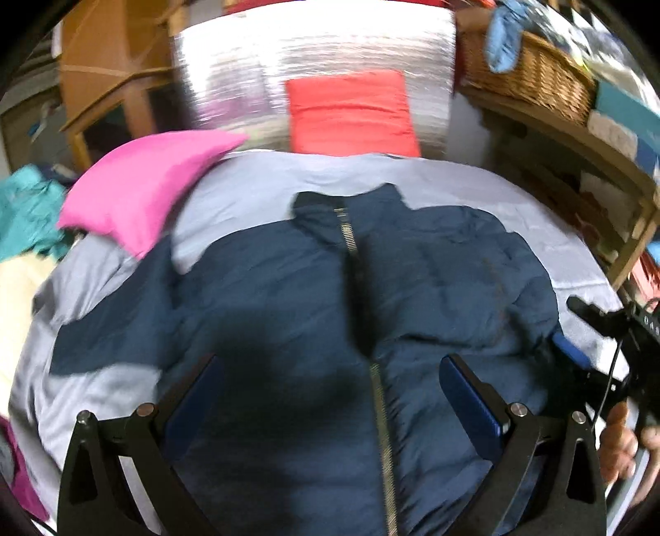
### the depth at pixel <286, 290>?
30.4 centimeters

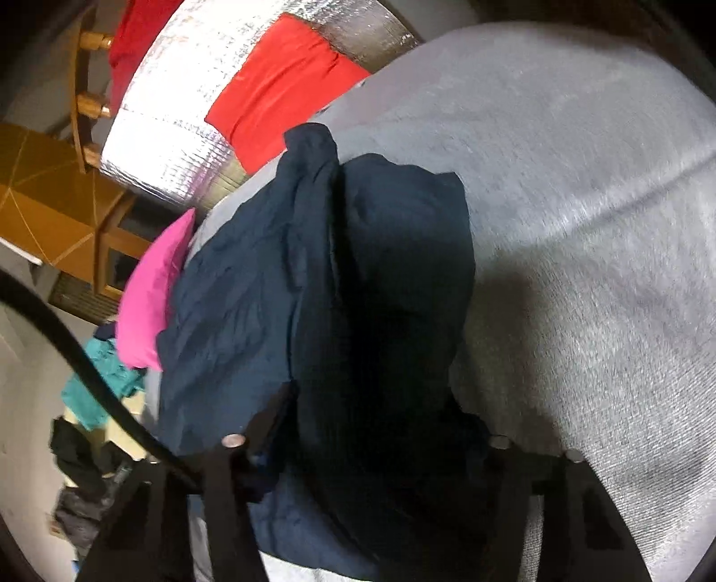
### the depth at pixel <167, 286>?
53.5 centimeters

